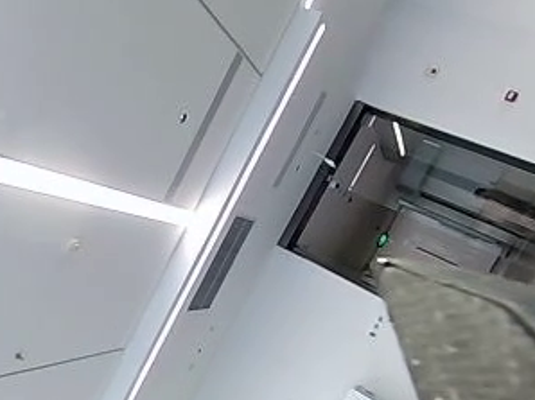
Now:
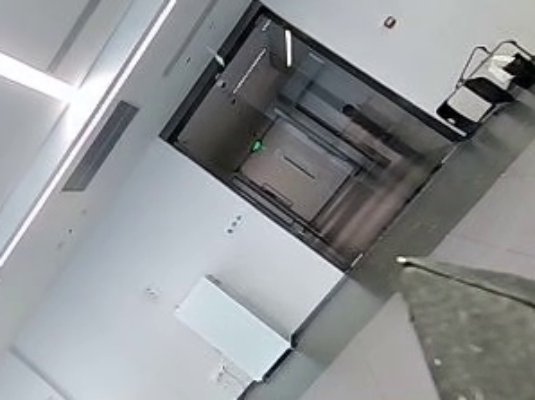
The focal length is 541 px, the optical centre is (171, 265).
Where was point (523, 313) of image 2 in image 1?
on the gripper
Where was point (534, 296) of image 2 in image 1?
on the gripper
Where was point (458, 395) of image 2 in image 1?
on the gripper
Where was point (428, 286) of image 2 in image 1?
on the gripper
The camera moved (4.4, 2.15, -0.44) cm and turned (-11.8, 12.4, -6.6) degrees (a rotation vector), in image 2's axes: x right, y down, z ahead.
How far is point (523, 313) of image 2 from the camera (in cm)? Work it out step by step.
Match in image 1: it moves with the camera, so can't triangulate
Depth by eye ≈ 6.4 cm
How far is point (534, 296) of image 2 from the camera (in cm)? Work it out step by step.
Match in image 1: it moves with the camera, so can't triangulate
Depth by eye ≈ 6.5 cm
